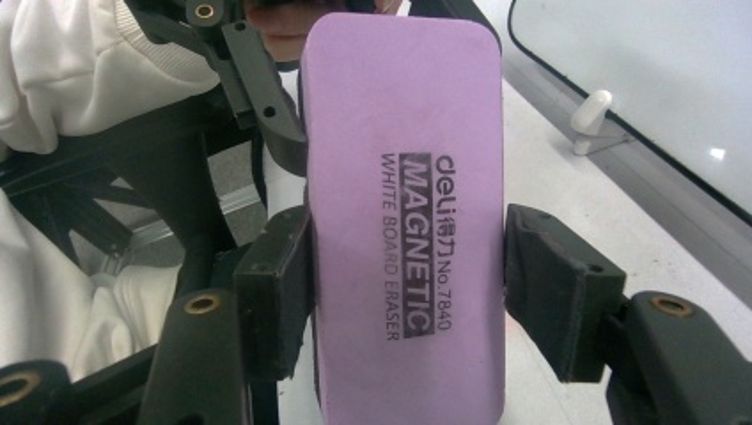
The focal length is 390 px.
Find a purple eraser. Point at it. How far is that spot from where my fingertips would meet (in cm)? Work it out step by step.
Where the fingertips would meet: pixel (405, 234), depth ≈ 11.2 cm
Purple eraser: pixel (403, 73), depth ≈ 8.3 cm
Forward = object depth − fingertip depth = 8.3 − 11.2 = -2.9 cm
Right of the fingertips ≈ -0.3 cm
Down from the fingertips ≈ -3.6 cm
Distance = √(forward² + right² + down²) = √((-2.9)² + (-0.3)² + (-3.6)²) = 4.6 cm
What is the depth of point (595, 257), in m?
0.07
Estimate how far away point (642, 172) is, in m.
0.19
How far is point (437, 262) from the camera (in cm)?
8.6
